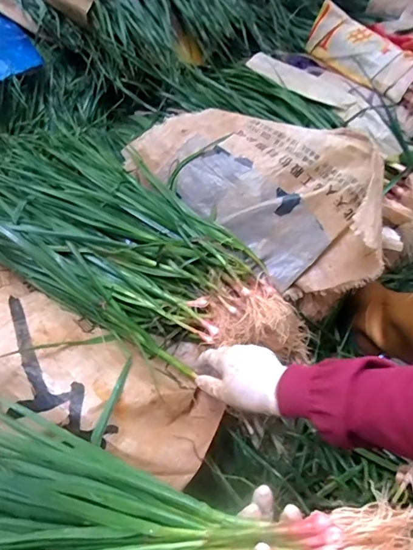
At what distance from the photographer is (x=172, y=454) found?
51.2cm

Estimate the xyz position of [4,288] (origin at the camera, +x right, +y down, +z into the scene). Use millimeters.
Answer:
(-292, 20, 606)

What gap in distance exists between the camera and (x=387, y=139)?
892 millimetres

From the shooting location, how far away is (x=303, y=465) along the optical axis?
673 mm

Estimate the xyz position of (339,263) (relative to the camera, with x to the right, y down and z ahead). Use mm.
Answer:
(215, -19, 679)

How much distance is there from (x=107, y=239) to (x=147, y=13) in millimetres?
519

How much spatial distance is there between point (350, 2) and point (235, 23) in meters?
0.567

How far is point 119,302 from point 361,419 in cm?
35.9

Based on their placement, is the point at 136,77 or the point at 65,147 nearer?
the point at 65,147

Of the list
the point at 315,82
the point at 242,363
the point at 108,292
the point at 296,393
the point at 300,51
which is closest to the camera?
the point at 296,393

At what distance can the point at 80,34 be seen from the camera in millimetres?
811

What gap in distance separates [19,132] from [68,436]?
24.33 inches

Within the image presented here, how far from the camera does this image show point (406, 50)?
98.2 cm

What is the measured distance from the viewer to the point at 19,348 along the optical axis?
0.522 metres

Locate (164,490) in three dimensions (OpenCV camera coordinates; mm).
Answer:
(-36, 185, 360)

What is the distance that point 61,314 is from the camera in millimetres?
582

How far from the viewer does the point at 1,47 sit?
75.7cm

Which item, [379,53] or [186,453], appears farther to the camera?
[379,53]

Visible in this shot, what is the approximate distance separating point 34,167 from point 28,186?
51mm

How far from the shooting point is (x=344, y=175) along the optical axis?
676 millimetres

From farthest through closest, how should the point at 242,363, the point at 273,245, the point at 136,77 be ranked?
the point at 136,77
the point at 273,245
the point at 242,363

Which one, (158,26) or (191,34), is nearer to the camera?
(158,26)

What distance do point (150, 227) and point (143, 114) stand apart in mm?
360
